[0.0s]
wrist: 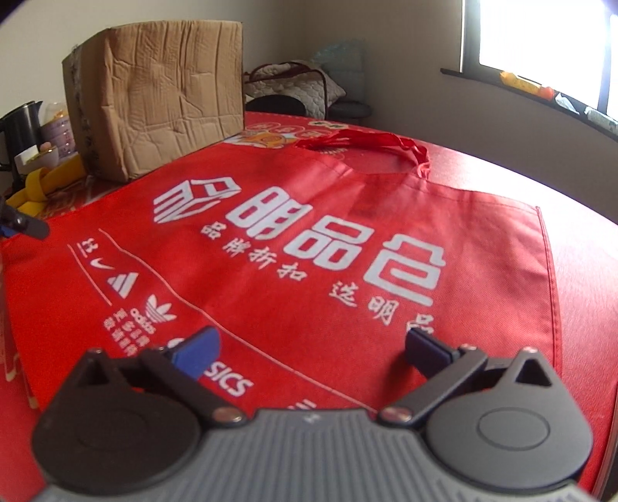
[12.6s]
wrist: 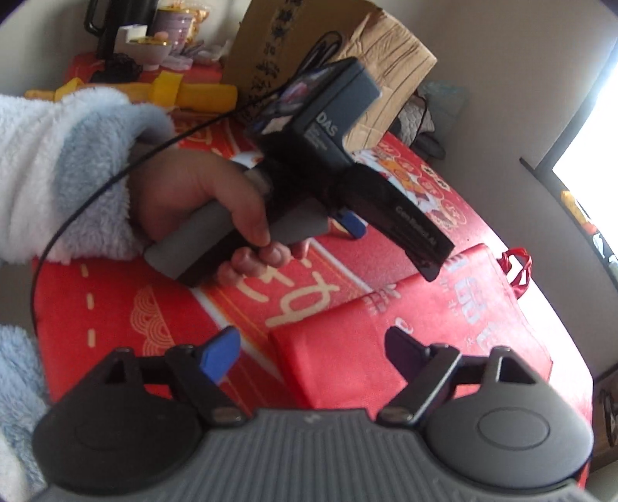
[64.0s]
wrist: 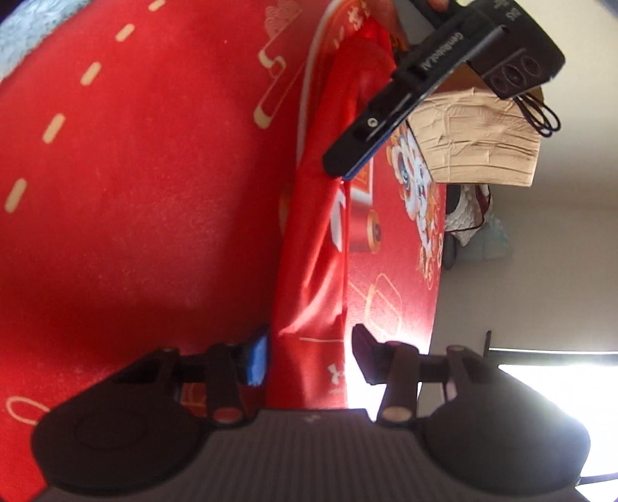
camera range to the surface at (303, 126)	0.190 m.
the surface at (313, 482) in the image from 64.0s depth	0.037 m.
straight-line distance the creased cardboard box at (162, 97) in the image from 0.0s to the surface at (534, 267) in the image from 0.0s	0.515 m.
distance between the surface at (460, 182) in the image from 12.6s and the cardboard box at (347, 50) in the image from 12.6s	1.198 m.
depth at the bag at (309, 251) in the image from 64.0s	0.143 m.
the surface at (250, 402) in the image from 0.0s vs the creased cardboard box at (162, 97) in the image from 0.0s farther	The creased cardboard box at (162, 97) in the image from 0.0s.
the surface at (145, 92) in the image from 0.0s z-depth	0.314 m.
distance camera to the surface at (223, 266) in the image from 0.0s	0.201 m.
